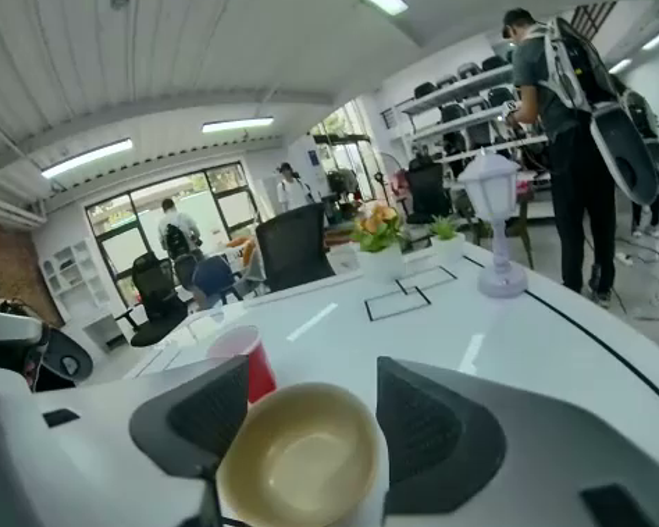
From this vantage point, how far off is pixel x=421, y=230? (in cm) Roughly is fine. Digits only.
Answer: 284
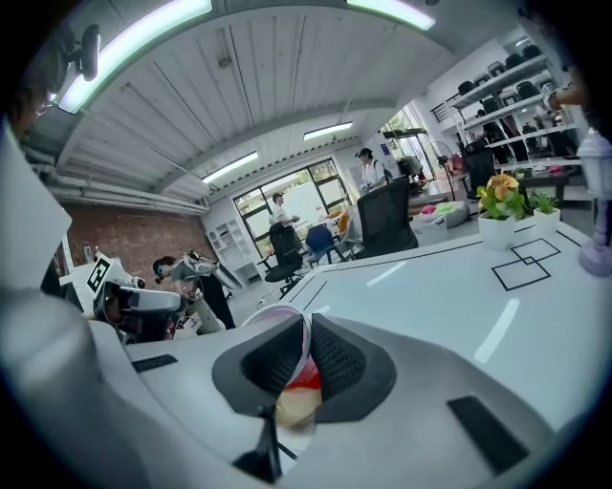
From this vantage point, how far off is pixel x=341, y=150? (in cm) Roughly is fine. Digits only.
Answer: 396
